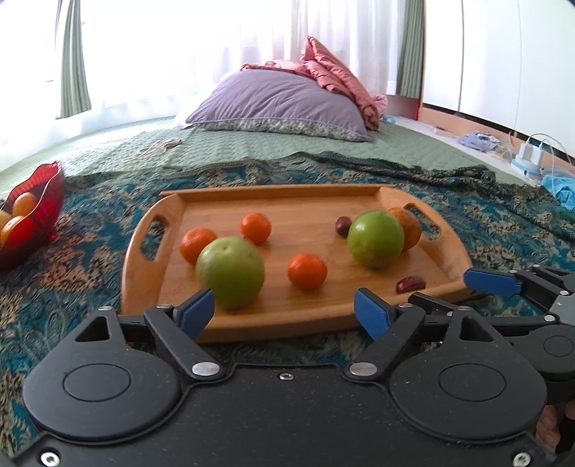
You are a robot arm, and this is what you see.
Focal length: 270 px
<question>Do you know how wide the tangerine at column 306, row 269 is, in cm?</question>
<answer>~3.6 cm</answer>
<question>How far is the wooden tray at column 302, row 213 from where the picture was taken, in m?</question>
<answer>~0.369 m</answer>
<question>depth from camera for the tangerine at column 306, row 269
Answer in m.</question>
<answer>~0.231 m</answer>
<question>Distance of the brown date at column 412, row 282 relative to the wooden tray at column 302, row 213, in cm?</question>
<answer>~18.5 cm</answer>
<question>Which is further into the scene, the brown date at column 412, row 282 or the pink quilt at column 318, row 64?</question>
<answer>the pink quilt</answer>
